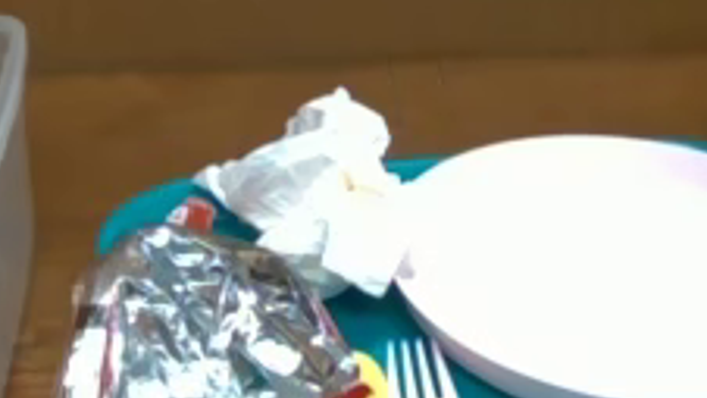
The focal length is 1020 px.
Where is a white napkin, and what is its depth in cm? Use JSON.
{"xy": [311, 186], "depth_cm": 38.0}
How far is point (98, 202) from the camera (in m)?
0.483
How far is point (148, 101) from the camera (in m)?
0.580
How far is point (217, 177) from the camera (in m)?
0.397
